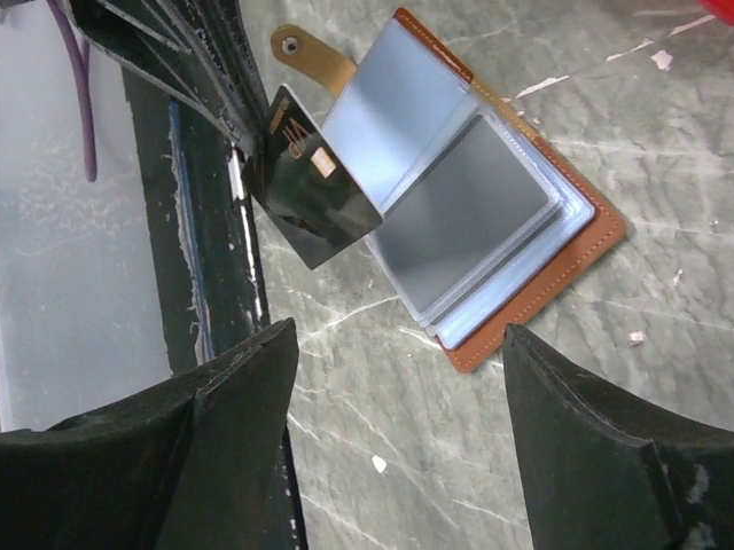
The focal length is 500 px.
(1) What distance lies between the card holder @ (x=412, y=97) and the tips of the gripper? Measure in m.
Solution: 0.141
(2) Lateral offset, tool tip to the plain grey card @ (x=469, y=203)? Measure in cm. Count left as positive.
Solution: -3.0
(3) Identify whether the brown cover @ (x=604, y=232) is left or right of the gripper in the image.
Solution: right
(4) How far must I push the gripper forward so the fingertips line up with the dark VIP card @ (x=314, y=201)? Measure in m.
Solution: 0.050
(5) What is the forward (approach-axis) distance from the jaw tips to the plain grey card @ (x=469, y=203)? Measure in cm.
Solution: 9.3
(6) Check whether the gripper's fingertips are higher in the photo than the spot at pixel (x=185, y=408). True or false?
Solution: true
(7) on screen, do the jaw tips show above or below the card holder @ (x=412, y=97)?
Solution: below
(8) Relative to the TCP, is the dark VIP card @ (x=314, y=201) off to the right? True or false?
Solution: false
